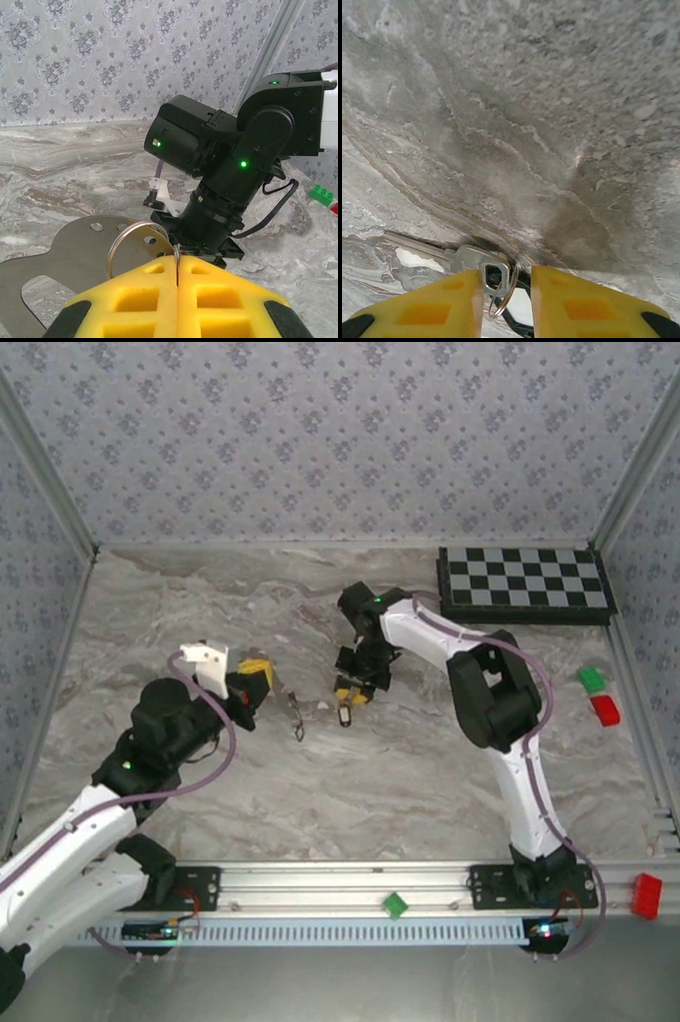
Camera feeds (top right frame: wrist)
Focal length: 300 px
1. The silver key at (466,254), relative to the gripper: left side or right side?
left
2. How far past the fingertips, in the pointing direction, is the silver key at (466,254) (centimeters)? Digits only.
1.1
